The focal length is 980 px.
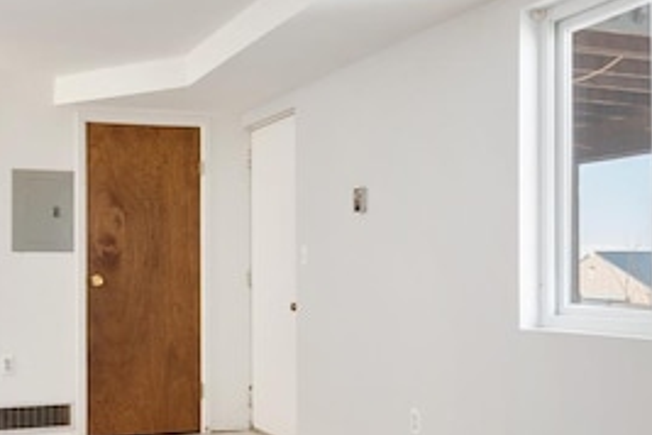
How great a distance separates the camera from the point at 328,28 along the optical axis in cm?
412

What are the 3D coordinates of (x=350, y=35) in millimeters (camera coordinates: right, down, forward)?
(97, -762, 4244)

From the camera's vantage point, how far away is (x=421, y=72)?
4198 mm

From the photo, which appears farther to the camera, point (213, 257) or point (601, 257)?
point (213, 257)

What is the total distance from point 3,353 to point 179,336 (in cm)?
111

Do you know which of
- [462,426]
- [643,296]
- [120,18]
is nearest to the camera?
[643,296]

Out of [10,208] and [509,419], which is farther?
[10,208]

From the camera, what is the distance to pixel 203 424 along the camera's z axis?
624 cm

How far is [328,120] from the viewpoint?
506cm

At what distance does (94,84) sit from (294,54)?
1.76 m

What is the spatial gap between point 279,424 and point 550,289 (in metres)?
2.82

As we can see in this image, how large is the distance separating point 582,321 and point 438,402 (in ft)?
2.77

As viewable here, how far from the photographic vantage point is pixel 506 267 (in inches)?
142

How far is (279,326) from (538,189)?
271cm

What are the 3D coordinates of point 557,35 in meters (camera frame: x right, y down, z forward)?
(0.81, -0.63, 3.59)

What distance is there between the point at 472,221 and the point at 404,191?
1.81 feet

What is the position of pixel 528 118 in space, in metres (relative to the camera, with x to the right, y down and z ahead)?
(0.71, -0.34, 3.58)

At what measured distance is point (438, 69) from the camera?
4.07m

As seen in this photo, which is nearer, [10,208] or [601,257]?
[601,257]

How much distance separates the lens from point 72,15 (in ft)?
14.9

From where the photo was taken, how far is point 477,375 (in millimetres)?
3770

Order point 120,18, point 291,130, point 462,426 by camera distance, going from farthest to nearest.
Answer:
point 291,130, point 120,18, point 462,426

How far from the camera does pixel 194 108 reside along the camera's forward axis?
6237 mm
